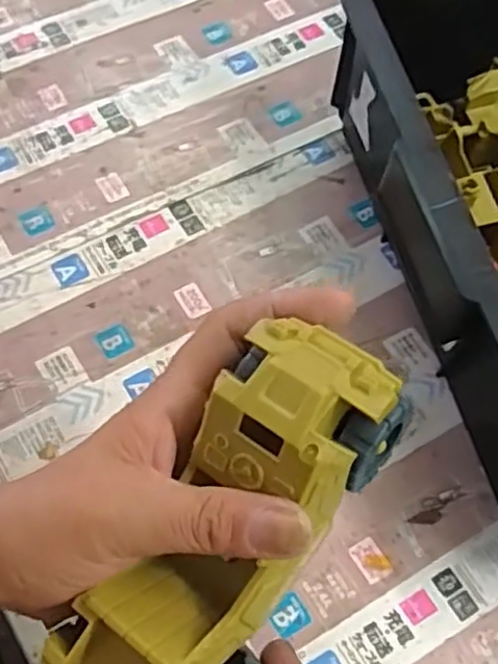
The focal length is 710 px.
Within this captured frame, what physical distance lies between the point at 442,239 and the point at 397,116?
0.242 ft

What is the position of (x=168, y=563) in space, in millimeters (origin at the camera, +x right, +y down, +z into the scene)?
(-31, 90, 261)

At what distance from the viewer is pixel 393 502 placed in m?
0.394

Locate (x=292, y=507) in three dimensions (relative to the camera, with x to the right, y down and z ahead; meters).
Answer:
(0.014, 0.058, 0.224)

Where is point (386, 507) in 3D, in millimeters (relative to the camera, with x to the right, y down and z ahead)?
(77, 101, 393)

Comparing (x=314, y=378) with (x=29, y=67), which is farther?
(x=29, y=67)

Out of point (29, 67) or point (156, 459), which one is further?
point (29, 67)

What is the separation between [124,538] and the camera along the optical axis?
8.71 inches

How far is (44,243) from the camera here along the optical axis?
46.4 centimetres

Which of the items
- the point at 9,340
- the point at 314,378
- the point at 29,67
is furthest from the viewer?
the point at 29,67

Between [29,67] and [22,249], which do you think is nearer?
[22,249]

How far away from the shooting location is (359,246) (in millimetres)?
482

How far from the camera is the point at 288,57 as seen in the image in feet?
1.856

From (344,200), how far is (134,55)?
19.7 cm

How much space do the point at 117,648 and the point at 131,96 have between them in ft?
1.347

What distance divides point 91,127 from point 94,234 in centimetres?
9.4

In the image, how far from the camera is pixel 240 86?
1.795 feet

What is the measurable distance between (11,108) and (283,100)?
19.3 cm

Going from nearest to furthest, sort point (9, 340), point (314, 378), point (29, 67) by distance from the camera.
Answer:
point (314, 378) → point (9, 340) → point (29, 67)

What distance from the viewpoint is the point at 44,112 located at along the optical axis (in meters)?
0.526

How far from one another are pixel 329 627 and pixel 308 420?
0.607 feet

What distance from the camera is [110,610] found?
0.227m

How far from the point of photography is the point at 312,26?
0.582 m
